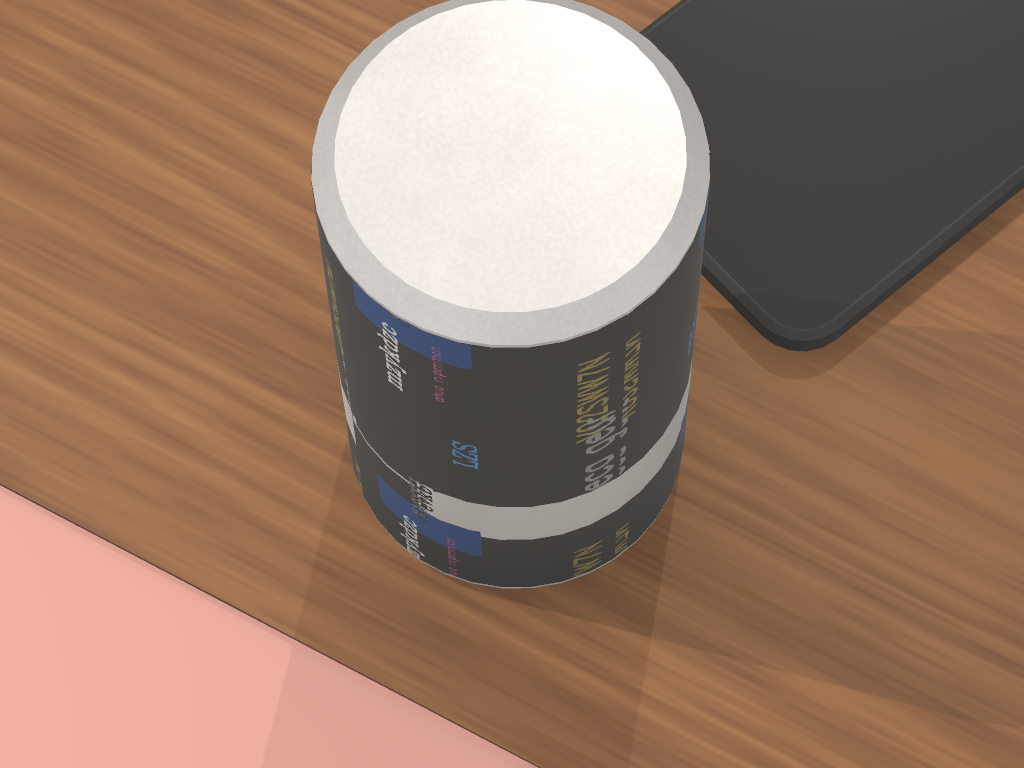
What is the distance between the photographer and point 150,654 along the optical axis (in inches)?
24.64

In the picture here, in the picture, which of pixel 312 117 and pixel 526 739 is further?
pixel 312 117

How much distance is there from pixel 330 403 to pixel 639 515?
0.071 metres

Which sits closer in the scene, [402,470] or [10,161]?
[402,470]

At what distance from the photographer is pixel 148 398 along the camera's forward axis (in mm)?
646

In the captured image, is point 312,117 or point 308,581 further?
point 312,117

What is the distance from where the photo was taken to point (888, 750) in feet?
2.018

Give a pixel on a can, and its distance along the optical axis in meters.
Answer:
[513,282], 0.521 meters

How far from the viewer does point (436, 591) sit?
2.064 feet

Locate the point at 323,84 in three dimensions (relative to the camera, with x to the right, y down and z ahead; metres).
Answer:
(-0.039, -0.063, 0.675)

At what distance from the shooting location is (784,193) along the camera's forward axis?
2.146 ft

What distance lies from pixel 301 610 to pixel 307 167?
97mm

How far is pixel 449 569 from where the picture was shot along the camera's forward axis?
62.3 centimetres

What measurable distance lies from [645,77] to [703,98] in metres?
0.129

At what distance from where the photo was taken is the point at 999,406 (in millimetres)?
644

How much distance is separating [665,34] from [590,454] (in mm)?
132

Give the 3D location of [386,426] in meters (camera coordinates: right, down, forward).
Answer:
(-0.022, 0.008, 0.574)

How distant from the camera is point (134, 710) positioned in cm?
62.1
